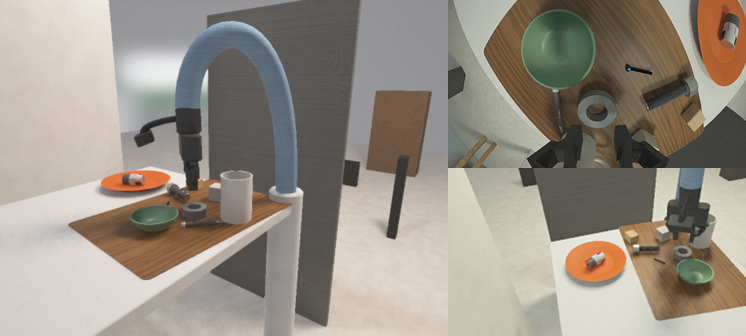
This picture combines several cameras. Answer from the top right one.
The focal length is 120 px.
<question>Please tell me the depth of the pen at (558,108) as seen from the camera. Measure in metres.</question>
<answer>0.19</answer>
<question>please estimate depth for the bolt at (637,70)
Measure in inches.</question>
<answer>6</answer>
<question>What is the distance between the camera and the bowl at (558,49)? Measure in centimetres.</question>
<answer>16</answer>
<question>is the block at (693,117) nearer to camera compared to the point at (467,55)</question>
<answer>Yes</answer>
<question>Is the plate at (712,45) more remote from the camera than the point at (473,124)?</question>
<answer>No</answer>
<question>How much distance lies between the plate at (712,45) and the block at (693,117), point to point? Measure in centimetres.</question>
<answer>13</answer>
